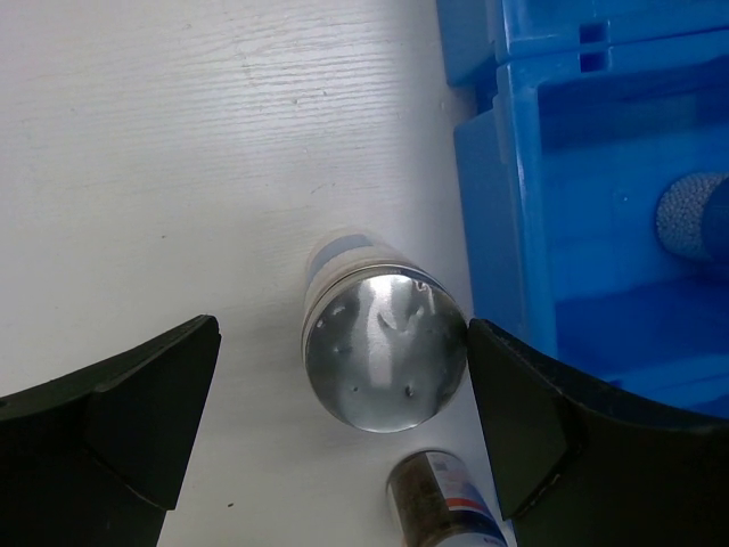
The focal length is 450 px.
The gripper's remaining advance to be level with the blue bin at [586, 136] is 17.5 centimetres.
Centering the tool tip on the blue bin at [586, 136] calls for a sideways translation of 15.5 centimetres to the right.
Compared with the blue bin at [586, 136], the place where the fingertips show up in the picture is lower.
